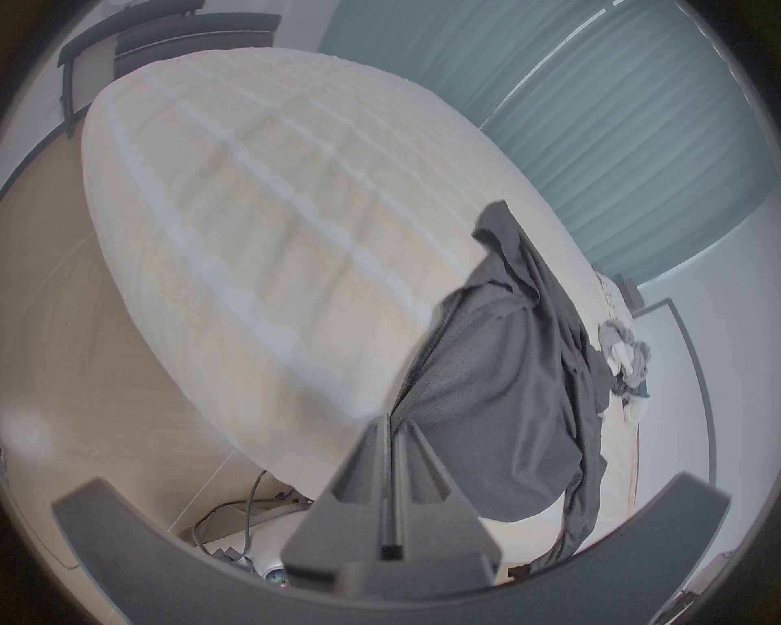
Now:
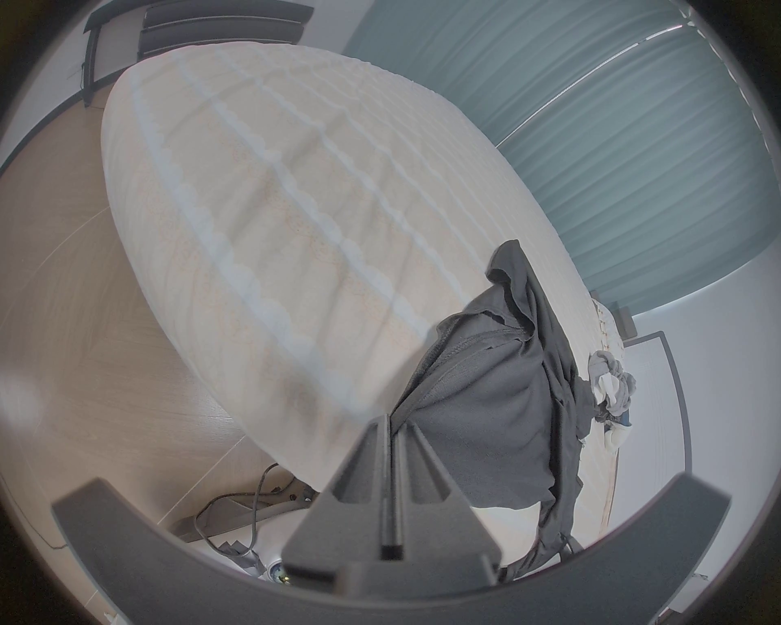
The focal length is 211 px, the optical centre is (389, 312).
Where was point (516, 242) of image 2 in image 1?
[503, 203]
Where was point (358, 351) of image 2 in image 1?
[308, 304]
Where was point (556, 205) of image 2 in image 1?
[546, 181]
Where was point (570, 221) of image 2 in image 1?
[562, 196]
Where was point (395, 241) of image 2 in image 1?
[356, 196]
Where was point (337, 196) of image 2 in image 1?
[292, 160]
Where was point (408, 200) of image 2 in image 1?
[373, 162]
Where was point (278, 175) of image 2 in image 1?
[230, 148]
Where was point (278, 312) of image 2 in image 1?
[218, 266]
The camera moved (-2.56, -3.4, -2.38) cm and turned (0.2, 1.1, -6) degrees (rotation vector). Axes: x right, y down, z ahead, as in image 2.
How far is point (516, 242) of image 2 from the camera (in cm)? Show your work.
In image 1: (503, 203)
Lens distortion: too large to triangulate
Depth ~ 30.5 cm
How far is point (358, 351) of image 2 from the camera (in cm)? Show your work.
In image 1: (308, 304)
Lens distortion: small
Without the rotation = (308, 304) rotated by (-0.2, -1.1, 6) degrees = (305, 296)
Shift in y = 296 - 351 = -55 px
Pixels from centre = 296 - 312 = -16 px
Depth = (focal length * move down - pixels from centre * move ahead) / shift = (211 * (-3.4) - (-16) * (-2.38)) / (-55) = (-717.4 - 38.08) / (-55) = -755.48 / (-55) = 13.7 cm
